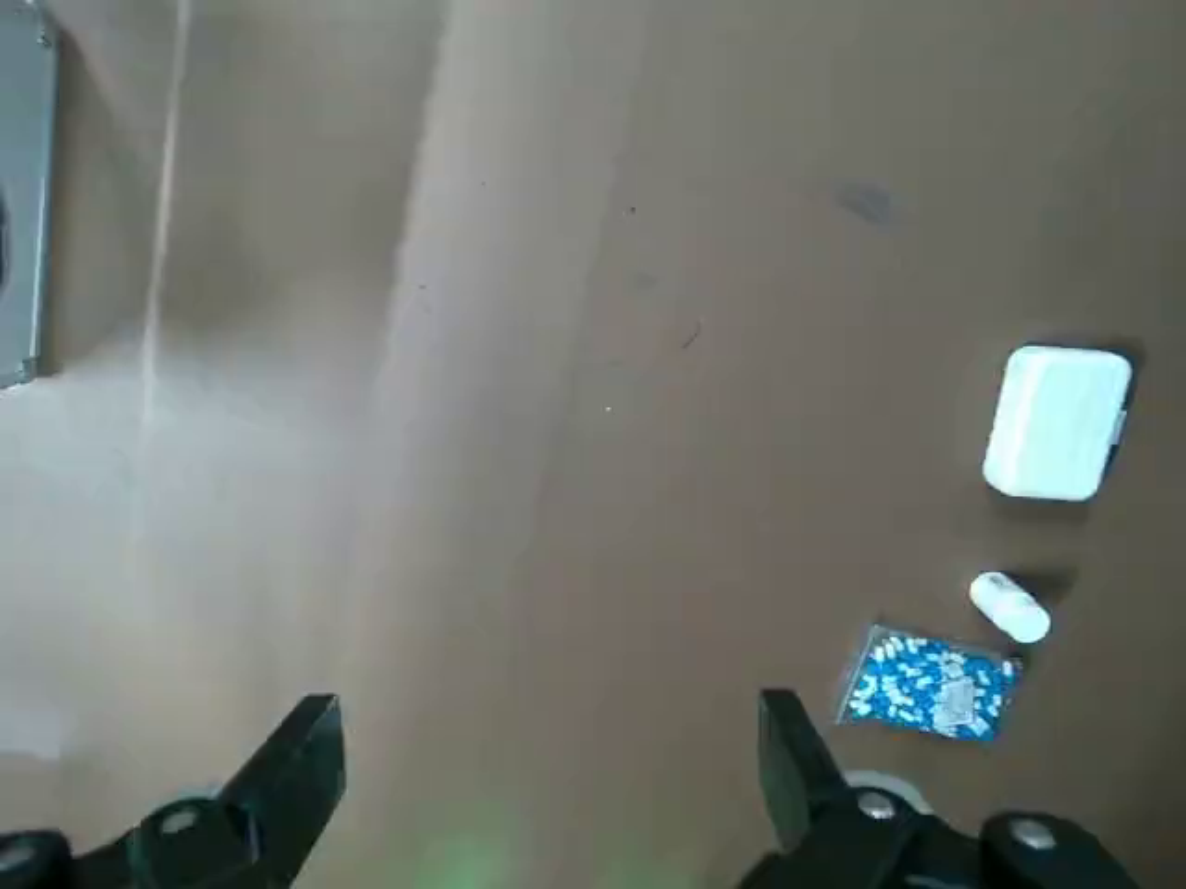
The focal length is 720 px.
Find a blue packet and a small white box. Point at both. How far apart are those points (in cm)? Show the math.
Blue packet: pixel (920, 684), depth ≈ 58.5 cm
Small white box: pixel (1060, 408), depth ≈ 49.6 cm
Gap across the image ≈ 22.9 cm
Depth gap = 58.5 − 49.6 = 8.9 cm
Total distance = √(gap across the image² + depth gap²) = √(22.9² + 8.9²) = 24.6 cm
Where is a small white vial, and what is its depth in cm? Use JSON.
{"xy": [997, 597], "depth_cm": 54.4}
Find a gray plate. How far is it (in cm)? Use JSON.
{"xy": [30, 73], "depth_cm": 44.3}
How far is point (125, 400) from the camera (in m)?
0.525
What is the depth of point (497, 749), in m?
0.609
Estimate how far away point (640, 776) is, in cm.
61.7
